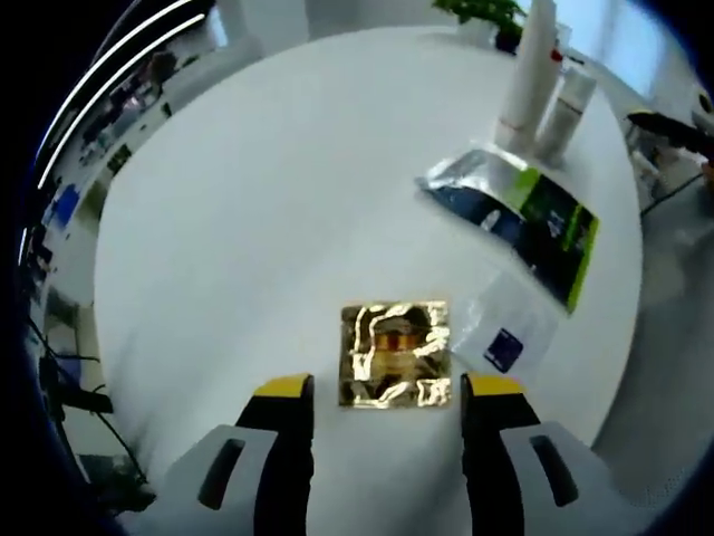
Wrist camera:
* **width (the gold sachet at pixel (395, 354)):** 6 centimetres
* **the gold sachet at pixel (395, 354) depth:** 13 centimetres
